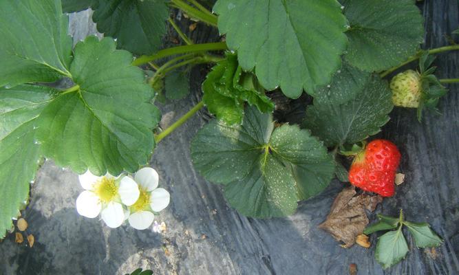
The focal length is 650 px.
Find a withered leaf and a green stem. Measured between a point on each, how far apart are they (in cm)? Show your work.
Withered leaf: at (349, 215), depth ≈ 35.2 cm
Green stem: at (180, 51), depth ≈ 32.5 cm
Offset in the image plane ≈ 12.3 cm
Depth offset = 35.2 - 32.5 = 2.7 cm
Straight-line distance = √(offset in the image plane² + depth offset²) = √(12.3² + 2.7²) = 12.6 cm
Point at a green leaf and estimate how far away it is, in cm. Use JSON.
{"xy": [261, 163], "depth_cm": 34.0}
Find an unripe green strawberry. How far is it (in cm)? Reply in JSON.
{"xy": [407, 89], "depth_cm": 32.5}
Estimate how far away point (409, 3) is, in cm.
30.5
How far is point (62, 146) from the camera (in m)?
0.279
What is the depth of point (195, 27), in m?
0.383
